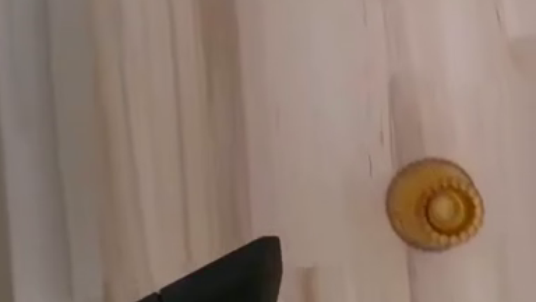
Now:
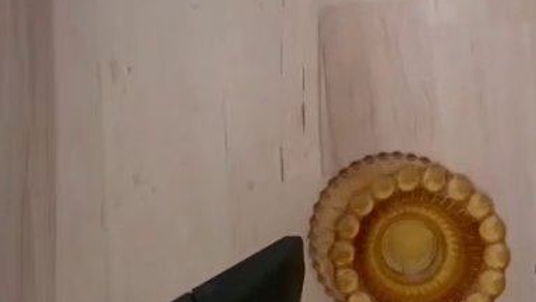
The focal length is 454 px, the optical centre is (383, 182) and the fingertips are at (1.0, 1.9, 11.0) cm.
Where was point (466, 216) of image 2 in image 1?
[467, 196]
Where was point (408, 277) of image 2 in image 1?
[444, 220]
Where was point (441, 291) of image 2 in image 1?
[458, 225]
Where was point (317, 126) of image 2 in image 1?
[389, 143]
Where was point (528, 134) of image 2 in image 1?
[506, 148]
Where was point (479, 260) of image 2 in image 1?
[473, 213]
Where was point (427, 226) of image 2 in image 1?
[451, 199]
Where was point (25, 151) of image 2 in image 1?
[232, 159]
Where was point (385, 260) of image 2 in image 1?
[439, 216]
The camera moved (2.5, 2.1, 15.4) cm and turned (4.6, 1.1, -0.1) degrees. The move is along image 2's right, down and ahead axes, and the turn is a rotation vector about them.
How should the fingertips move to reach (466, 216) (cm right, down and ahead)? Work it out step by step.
Match in image 1: (467, 196)
Lens distortion: small, but the point shifts too little to triangulate reliably
Estimated depth ≈ 9.7 cm
Right of the camera = (x − centre x) × depth ÷ focal length = (466 − 383) × 9.7 ÷ 454 = 1.8 cm
Down from the camera = (y − centre y) × depth ÷ focal length = (216 − 182) × 9.7 ÷ 454 = 0.7 cm
From the fingertips = (right, down, depth) − fingertips = (1.8, 0.7, 9.7) − (1.0, 1.9, 11.0) = (0.8, -1.2, -1.3) cm
If I closed now, would that point be between the fingertips? maybe
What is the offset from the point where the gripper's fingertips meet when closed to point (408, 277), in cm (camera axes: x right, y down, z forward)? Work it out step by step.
Match in image 1: (444, 220)
Lens distortion: small, but the point shifts too little to triangulate reliably
Estimated depth ≈ 9.8 cm
Right of the camera = (x − centre x) × depth ÷ focal length = (408 − 383) × 9.8 ÷ 454 = 0.5 cm
Down from the camera = (y − centre y) × depth ÷ focal length = (277 − 182) × 9.8 ÷ 454 = 2.1 cm
From the fingertips = (right, down, depth) − fingertips = (0.5, 2.1, 9.8) − (1.0, 1.9, 11.0) = (-0.5, 0.2, -1.2) cm
If I closed now, would that point be between the fingertips? yes
